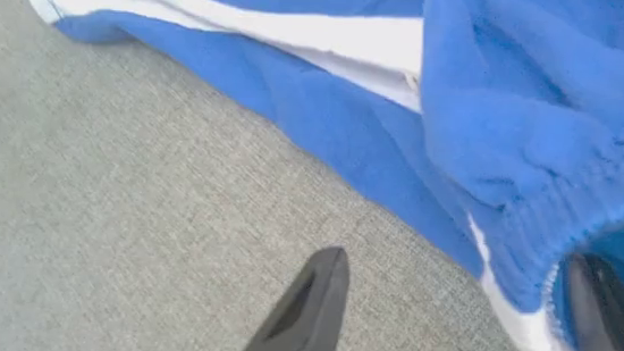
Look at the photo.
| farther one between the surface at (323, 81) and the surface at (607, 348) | the surface at (323, 81) |
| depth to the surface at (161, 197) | 0.211m |
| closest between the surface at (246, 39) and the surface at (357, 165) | the surface at (357, 165) |
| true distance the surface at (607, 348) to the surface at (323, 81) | 0.125m |
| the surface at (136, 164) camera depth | 0.222m |
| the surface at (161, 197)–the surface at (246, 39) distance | 0.062m |
